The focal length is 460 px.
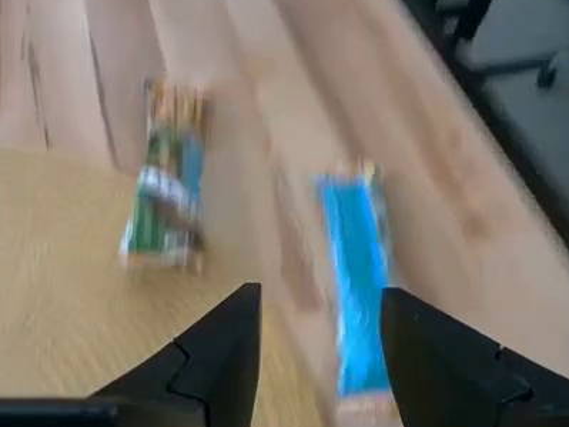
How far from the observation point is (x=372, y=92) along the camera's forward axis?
0.311 meters

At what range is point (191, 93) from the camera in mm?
292

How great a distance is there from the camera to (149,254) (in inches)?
8.51

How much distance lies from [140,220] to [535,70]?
173.4cm

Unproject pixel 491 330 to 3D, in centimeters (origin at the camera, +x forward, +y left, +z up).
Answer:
(23.0, -10.5, -5.9)

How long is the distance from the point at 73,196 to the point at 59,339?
7.9 cm

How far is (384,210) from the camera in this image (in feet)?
0.863

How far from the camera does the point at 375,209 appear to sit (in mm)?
243

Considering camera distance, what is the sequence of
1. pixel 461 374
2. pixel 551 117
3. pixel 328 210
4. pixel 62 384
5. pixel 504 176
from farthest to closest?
pixel 551 117 → pixel 504 176 → pixel 328 210 → pixel 62 384 → pixel 461 374

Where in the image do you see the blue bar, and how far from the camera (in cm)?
(355,300), 21.4 cm

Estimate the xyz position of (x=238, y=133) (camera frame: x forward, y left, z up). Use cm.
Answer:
(28.4, 2.8, 4.9)

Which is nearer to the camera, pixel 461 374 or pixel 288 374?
pixel 461 374

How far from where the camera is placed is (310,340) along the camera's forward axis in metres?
0.221

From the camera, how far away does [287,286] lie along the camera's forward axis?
0.772 ft

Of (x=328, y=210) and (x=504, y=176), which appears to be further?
(x=504, y=176)

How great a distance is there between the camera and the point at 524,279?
0.811 feet

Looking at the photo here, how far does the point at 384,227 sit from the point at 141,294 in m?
0.126

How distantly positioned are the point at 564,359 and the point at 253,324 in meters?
0.207
